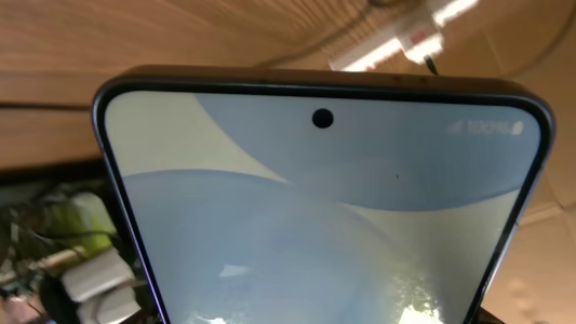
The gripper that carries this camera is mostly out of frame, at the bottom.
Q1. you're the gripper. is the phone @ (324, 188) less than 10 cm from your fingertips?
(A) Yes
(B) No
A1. (A) Yes

